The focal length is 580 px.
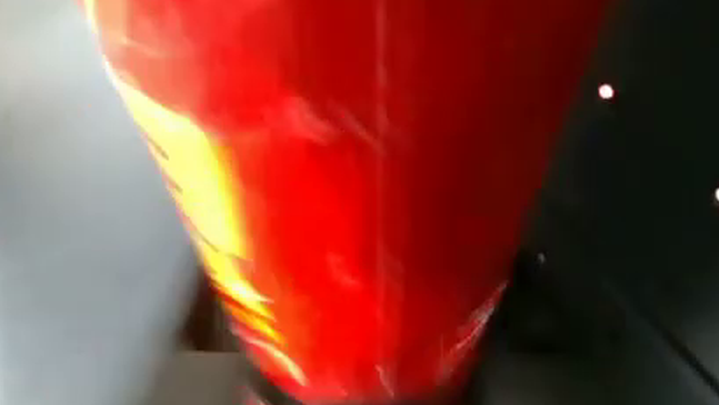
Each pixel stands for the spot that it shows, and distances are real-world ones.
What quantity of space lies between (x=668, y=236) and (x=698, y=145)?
0.067 ft

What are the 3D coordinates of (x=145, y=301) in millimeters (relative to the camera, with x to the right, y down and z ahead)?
(-79, 36, 207)

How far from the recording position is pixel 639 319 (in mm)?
125

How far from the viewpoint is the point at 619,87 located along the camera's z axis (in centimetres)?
10.5

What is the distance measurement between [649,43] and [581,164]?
1.27 inches

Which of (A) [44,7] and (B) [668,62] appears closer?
(B) [668,62]

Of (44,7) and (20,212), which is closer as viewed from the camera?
(20,212)

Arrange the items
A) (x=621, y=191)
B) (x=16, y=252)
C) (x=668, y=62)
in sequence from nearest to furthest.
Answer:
(x=668, y=62) → (x=621, y=191) → (x=16, y=252)

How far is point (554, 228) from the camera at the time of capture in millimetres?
140

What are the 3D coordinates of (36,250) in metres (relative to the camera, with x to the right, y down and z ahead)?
(-0.130, 0.019, 0.222)

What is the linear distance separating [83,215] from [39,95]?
8.6 centimetres

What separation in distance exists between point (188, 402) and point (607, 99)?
8.8 cm

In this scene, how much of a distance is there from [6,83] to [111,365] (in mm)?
176

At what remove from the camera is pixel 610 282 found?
0.128 m

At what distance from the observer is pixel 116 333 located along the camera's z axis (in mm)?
200

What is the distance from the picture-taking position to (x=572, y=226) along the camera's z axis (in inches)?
5.27

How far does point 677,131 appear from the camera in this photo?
0.320 feet

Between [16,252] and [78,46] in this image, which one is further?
[78,46]

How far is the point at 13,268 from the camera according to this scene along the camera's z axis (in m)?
0.217

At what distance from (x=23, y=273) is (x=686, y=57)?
0.737 feet

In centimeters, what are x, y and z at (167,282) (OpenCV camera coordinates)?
(-7.2, 3.0, 21.1)

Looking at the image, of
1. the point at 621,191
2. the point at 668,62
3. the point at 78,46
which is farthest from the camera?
the point at 78,46

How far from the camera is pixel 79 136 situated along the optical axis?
0.850 ft
